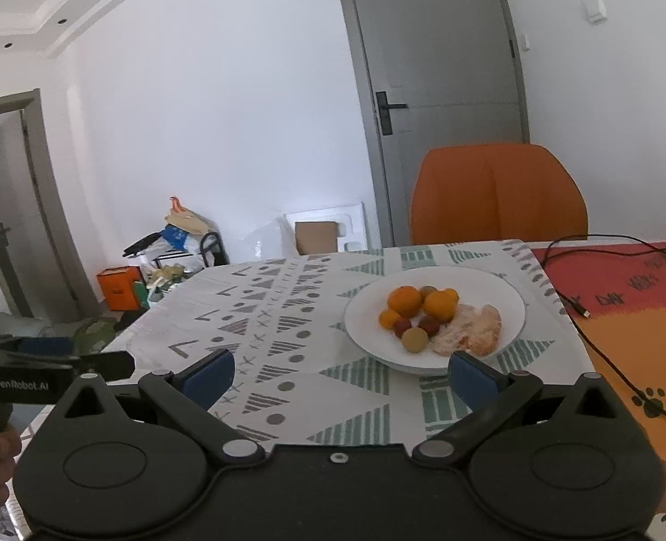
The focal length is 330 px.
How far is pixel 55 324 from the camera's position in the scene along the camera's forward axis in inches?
91.98

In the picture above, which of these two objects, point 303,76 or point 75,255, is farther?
point 75,255

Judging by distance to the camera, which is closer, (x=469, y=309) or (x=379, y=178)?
(x=469, y=309)

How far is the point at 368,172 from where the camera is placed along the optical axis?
1.73 metres

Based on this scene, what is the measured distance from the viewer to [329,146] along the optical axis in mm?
1714

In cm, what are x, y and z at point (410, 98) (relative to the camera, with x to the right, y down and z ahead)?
(38.7, -87.2, 151.1)

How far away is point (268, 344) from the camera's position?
0.42 meters

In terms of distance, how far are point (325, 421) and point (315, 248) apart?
1633 millimetres

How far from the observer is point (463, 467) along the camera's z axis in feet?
0.17

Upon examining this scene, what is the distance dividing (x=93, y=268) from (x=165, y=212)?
981 mm

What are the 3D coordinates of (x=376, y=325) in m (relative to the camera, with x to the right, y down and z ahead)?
(0.050, 0.064, 0.387)

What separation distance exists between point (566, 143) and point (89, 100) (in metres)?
3.01

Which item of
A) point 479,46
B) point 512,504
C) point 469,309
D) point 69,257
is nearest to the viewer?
point 512,504

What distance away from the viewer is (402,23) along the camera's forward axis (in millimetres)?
1339

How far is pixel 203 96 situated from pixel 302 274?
5.525 ft

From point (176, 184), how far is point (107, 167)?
2.295 feet

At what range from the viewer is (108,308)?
2.39m

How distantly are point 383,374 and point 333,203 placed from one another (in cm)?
158.6

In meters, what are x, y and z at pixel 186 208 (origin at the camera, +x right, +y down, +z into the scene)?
(-0.961, -0.405, 2.025)

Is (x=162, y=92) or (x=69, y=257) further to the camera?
(x=69, y=257)

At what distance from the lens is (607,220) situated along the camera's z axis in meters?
0.86

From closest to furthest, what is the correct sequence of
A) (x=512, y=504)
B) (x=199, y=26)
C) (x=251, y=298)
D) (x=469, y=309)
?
(x=512, y=504) → (x=469, y=309) → (x=251, y=298) → (x=199, y=26)

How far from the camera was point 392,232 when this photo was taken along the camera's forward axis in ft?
6.01
